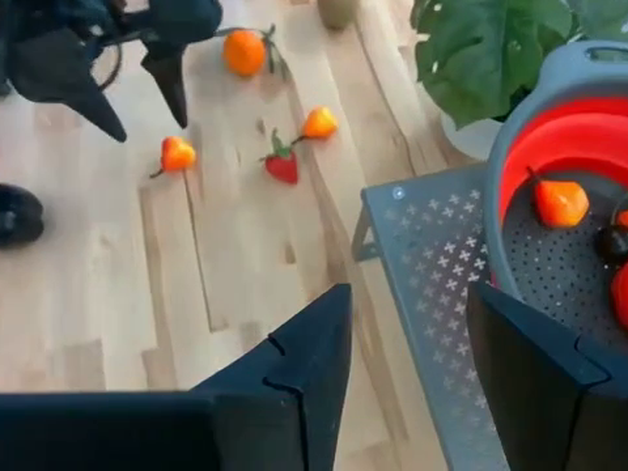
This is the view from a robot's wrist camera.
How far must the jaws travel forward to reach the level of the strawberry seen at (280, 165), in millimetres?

316 millimetres

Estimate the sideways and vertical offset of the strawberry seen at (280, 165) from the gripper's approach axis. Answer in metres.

0.106 metres left, 0.028 metres down

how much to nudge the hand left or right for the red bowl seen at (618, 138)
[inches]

5.7 inches right

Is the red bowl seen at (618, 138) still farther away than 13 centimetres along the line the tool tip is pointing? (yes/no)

yes

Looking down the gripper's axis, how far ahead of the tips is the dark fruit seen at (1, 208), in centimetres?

23.5 centimetres

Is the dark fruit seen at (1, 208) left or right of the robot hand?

left

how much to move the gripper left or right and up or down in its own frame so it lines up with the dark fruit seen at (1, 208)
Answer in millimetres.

320 millimetres left, 47 millimetres down

